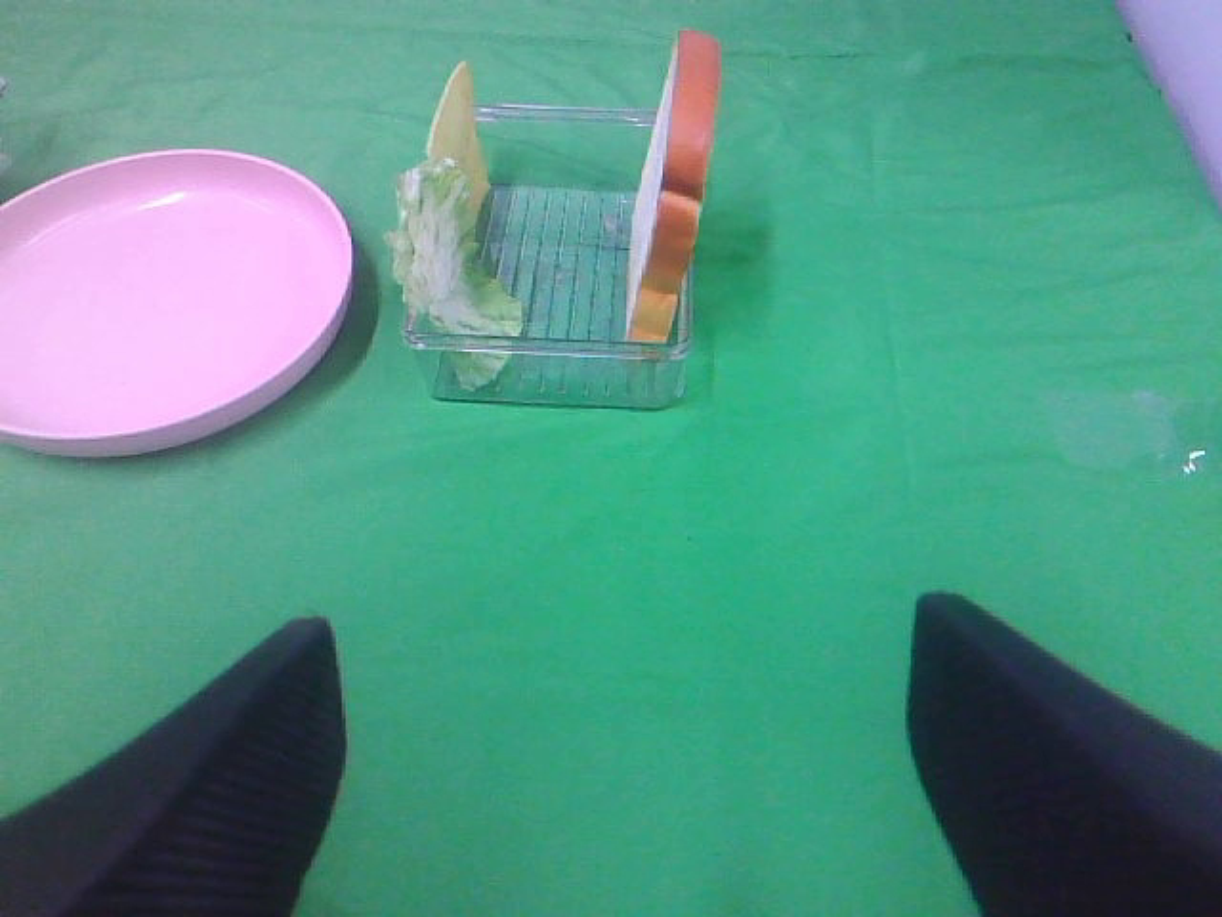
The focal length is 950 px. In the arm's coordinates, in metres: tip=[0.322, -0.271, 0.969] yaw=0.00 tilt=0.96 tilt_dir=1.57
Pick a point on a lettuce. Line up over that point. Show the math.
Lettuce: pixel (449, 258)
Going straight down, the gripper lands: below the picture
Error right in the picture: about -0.074 m
Error up in the picture: about 0.297 m
Picture right, in the arm's axes = (cos(yaw), sin(yaw)) = (cos(0.00), sin(0.00)) = (1.000, 0.000)
Picture up, in the arm's axes = (-sin(yaw), cos(yaw)) = (0.000, 1.000)
Move = error right * picture right + error up * picture up = -0.074 * (1.000, 0.000) + 0.297 * (0.000, 1.000) = (-0.074, 0.297) m
Goal = tip + move = (0.322, -0.271) + (-0.074, 0.297) = (0.248, 0.026) m
Distance to move = sqrt((-0.074)^2 + 0.297^2) = 0.306 m
Already lined up (within 0.02 m)? 0.306 >= 0.02, so no
